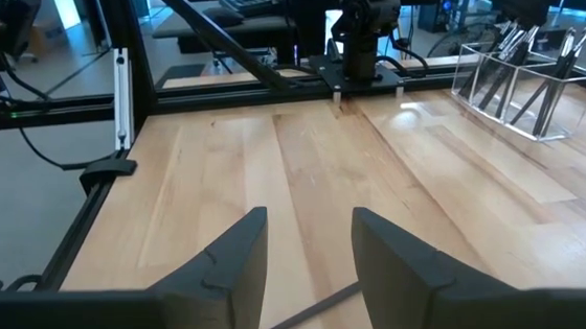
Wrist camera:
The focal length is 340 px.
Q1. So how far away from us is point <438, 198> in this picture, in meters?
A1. Roughly 0.341 meters

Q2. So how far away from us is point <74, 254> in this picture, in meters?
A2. Roughly 0.287 meters

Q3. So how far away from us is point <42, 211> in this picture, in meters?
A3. Roughly 1.599 meters

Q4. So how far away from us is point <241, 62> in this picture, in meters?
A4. Roughly 0.519 meters

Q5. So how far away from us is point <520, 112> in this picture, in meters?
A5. Roughly 0.456 meters

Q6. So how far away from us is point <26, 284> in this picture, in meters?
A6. Roughly 0.264 meters

